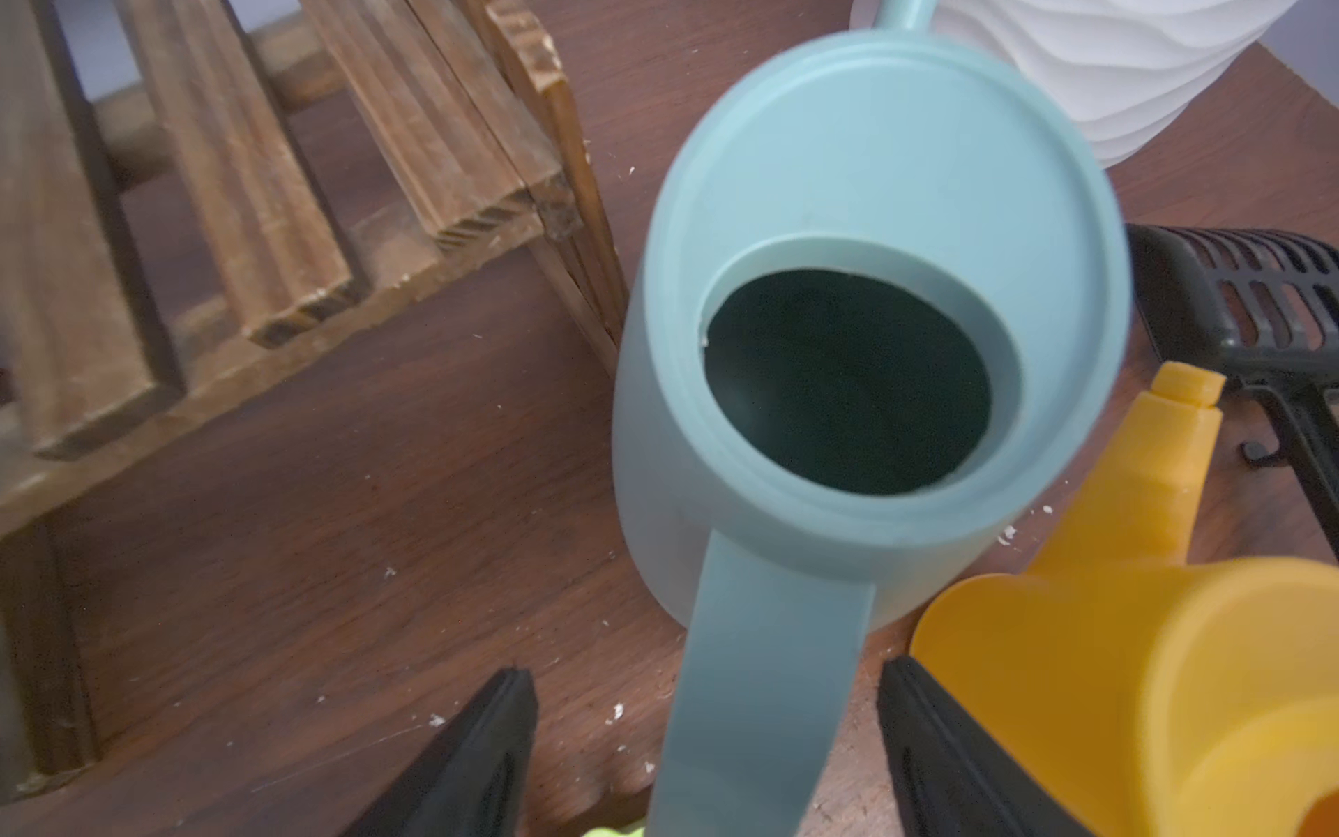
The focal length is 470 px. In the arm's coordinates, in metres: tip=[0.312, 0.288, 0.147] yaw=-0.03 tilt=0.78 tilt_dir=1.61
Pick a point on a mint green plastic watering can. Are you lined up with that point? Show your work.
Mint green plastic watering can: at (834, 182)
Spot straight below the gripper: (687, 688)
Gap right in the image ~ 0.028 m
Gap up in the image ~ 0.084 m
Image right, in the arm's axes = (cos(yaw), sin(yaw)) = (cos(-0.03), sin(-0.03)) = (1.000, -0.030)
Image up, in the arm's axes = (-sin(yaw), cos(yaw)) = (0.030, 1.000)
Move = gap right * image right + gap up * image up = 0.028 * (1.000, -0.030) + 0.084 * (0.030, 1.000) = (0.031, 0.083) m
New position = tip + move = (0.312, 0.288) + (0.031, 0.083) = (0.343, 0.371) m
Distance to move = sqrt(0.031**2 + 0.083**2) = 0.089 m
Lined up (within 0.02 m)? 0.089 >= 0.02, so no
